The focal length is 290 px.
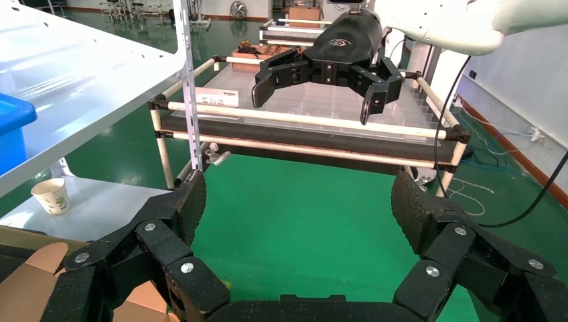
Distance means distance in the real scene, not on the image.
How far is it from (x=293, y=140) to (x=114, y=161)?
5.306 ft

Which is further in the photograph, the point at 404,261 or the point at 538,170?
the point at 538,170

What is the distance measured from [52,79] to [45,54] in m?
0.10

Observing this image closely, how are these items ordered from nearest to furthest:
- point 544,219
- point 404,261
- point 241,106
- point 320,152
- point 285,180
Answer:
point 404,261 → point 285,180 → point 320,152 → point 241,106 → point 544,219

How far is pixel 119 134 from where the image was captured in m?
2.34

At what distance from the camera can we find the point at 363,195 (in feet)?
2.33

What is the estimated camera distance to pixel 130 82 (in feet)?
1.77

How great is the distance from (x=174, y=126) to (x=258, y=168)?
44.8 cm

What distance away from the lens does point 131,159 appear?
2.08 metres

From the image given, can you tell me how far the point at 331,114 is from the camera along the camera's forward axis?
1.16 metres

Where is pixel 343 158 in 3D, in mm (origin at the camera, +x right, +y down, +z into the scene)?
(201, -20, 1001)

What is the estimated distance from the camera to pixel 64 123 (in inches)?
16.83

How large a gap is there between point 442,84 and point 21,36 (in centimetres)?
135.9

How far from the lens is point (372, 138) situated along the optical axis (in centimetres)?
96.6

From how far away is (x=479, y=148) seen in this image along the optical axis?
2.37 metres

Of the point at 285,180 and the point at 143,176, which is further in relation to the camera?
the point at 143,176

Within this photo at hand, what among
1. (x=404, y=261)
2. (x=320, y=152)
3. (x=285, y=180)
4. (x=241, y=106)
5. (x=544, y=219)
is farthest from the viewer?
(x=544, y=219)

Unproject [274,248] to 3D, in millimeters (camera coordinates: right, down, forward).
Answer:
(-19, 164, 570)

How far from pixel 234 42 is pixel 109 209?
11.756 feet

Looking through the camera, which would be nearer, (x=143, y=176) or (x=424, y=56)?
(x=424, y=56)

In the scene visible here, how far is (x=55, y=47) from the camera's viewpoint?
1.888ft

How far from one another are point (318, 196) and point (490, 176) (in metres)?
1.94

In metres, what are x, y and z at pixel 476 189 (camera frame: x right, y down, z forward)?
(1.278, 0.166, 1.927)
